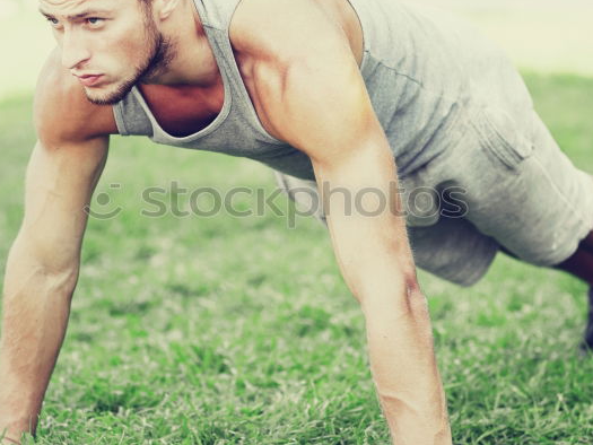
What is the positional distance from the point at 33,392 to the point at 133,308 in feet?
4.62

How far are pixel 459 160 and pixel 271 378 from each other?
3.16 feet

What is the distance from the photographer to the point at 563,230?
320cm

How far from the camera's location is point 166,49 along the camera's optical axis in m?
2.58

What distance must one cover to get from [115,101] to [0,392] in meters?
0.88

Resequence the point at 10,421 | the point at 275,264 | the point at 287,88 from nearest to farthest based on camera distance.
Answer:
1. the point at 287,88
2. the point at 10,421
3. the point at 275,264

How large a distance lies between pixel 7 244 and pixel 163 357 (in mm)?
1765

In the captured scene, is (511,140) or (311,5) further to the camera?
(511,140)

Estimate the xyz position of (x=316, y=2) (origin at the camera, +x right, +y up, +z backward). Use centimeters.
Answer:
(4, 48, -252)

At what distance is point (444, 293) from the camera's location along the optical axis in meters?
4.39

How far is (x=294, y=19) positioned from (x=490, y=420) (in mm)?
1283

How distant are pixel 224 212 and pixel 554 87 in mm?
4130

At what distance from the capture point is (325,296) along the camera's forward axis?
14.3 ft

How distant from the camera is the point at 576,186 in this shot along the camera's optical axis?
10.6ft

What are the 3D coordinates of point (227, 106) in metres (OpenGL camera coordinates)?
(-0.16, 0.26, -2.61)

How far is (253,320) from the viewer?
4.09 m

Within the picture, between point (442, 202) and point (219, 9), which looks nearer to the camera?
point (219, 9)

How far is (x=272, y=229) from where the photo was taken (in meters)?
5.44

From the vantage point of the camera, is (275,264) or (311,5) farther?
(275,264)

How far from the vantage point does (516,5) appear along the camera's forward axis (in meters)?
15.6

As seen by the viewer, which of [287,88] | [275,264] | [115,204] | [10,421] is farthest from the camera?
[115,204]

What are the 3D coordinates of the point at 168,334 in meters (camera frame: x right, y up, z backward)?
(-0.44, -0.39, -4.02)

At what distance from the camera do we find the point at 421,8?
10.3 ft
